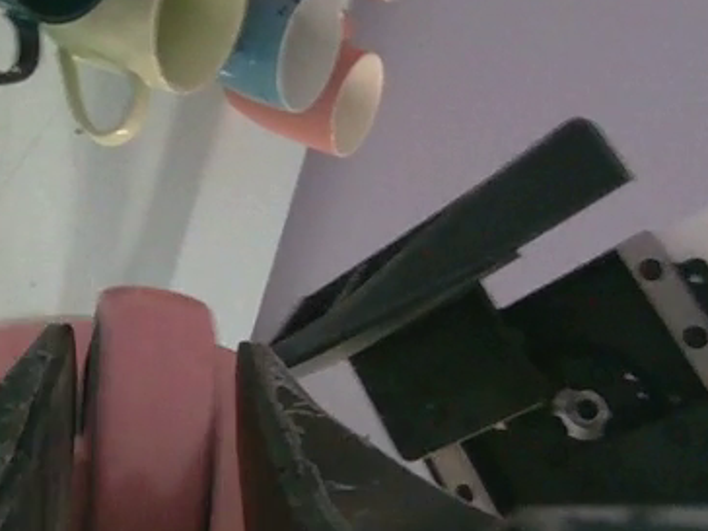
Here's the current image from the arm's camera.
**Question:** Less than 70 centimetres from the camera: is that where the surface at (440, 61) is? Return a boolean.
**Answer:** false

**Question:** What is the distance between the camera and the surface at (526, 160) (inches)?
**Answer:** 9 inches

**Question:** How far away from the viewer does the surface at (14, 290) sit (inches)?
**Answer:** 20 inches

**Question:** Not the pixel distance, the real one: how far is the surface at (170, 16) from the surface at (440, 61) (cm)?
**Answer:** 42 centimetres

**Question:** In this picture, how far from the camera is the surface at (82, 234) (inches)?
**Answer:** 22 inches

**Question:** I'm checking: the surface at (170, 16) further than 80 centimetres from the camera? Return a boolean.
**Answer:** false

